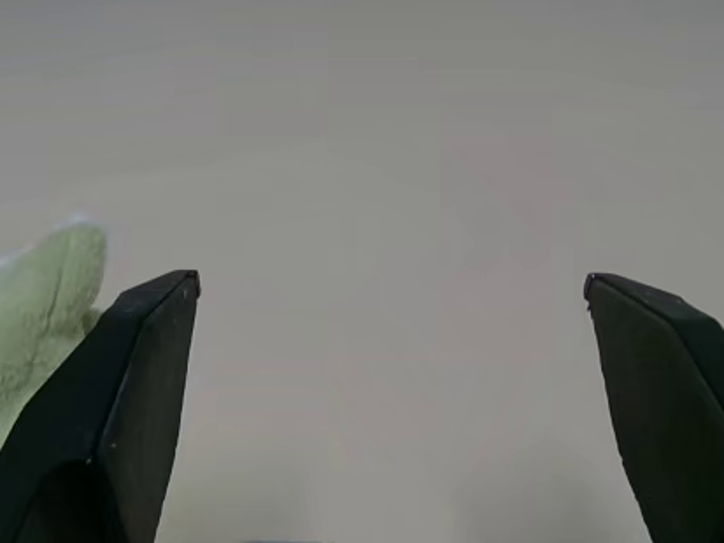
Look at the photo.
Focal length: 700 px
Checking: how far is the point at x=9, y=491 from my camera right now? The camera is 6.9 cm from the point at x=9, y=491.
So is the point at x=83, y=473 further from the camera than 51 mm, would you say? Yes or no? yes
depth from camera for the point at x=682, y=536 Roughly 9.2 cm.
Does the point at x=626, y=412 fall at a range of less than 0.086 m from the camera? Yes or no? no
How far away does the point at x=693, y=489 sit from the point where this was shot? Roughly 9.1 cm.
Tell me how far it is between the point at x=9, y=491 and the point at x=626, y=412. Straight line: 8.8 cm.
